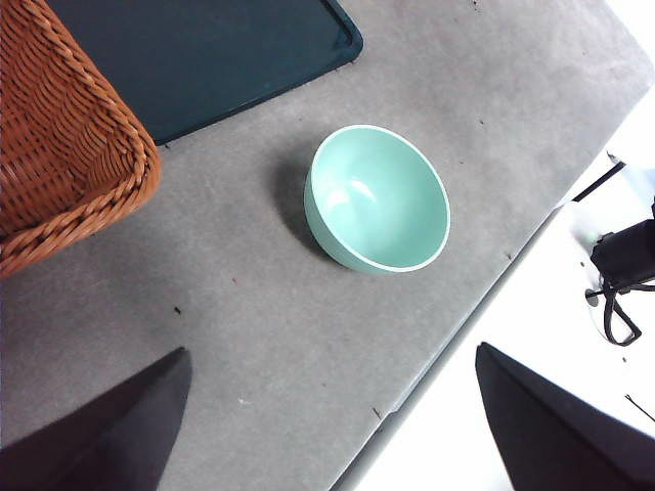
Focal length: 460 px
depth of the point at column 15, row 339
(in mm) 258 mm
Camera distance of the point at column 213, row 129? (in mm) 363 mm
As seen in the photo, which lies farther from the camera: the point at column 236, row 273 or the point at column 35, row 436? The point at column 236, row 273
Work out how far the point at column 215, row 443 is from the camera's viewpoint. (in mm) 285 mm
